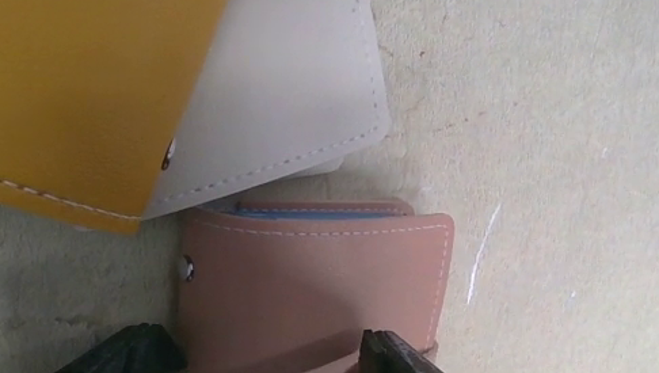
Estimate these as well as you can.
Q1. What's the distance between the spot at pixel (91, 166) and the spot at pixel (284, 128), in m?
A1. They're about 0.050 m apart.

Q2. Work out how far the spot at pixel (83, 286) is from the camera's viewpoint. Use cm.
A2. Maybe 13.9 cm.

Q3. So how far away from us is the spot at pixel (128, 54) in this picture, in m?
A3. It's roughly 0.089 m from the lens.

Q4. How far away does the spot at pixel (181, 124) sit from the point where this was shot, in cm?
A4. Approximately 11.7 cm.

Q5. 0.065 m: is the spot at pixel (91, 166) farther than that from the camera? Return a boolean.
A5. True

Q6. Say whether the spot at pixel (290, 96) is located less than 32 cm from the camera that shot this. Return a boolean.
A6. True

